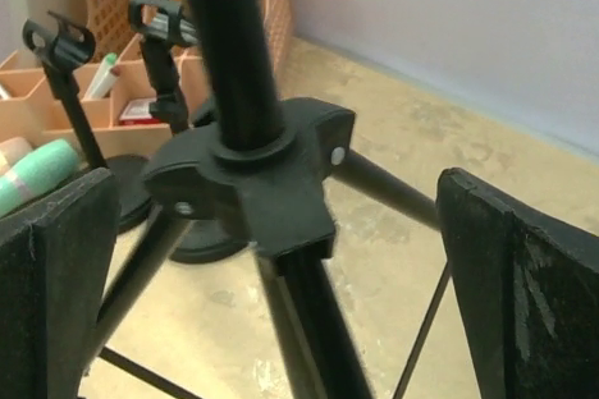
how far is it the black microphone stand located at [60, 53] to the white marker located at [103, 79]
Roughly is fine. 0.15 metres.
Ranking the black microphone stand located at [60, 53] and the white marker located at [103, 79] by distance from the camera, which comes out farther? The white marker.
